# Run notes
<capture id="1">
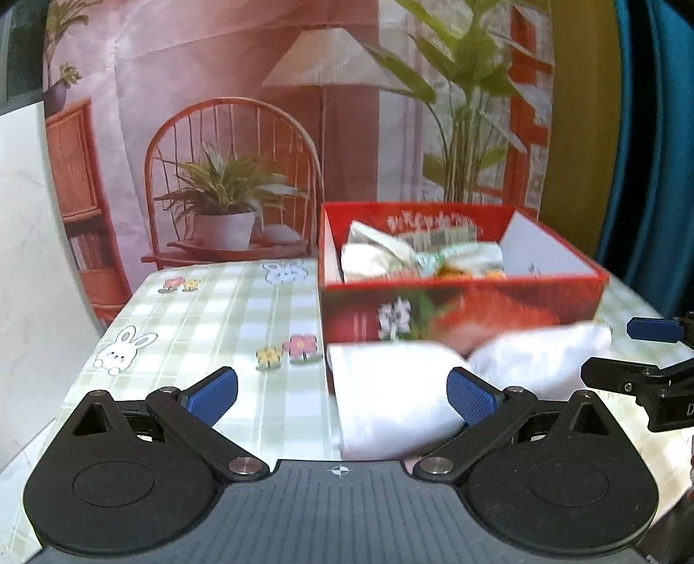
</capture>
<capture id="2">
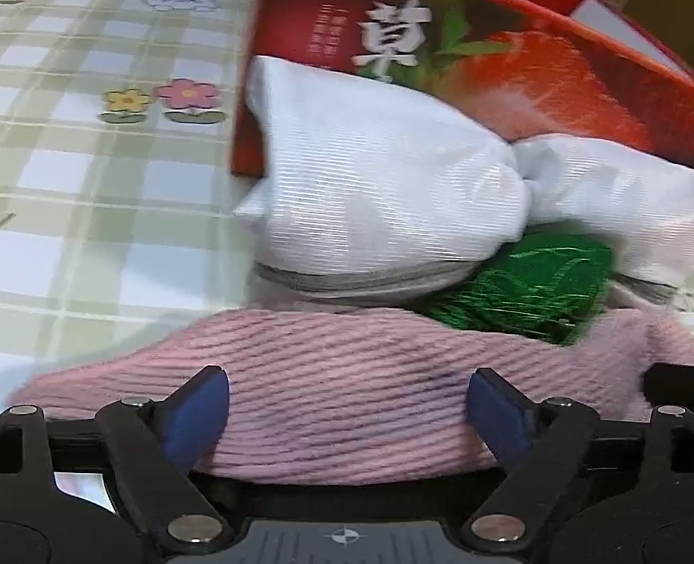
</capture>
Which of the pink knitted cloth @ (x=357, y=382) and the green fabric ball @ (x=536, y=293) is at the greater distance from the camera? green fabric ball
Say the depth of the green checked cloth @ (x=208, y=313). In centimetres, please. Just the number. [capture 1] 42.6
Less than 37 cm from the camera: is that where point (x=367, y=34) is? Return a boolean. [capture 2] True
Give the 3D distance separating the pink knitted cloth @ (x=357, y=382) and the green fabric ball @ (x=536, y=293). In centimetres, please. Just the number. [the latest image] 8.8
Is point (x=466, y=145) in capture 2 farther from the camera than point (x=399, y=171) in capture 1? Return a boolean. False
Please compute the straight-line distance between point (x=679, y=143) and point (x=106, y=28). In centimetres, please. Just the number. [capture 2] 40.6
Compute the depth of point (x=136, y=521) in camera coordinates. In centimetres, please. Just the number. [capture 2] 6.3
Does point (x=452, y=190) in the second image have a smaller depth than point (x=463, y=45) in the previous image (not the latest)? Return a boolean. True
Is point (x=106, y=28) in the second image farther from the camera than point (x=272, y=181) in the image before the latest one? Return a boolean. False
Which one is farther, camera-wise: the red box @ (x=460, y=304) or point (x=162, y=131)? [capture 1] point (x=162, y=131)
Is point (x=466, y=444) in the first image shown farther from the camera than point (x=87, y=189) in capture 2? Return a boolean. False
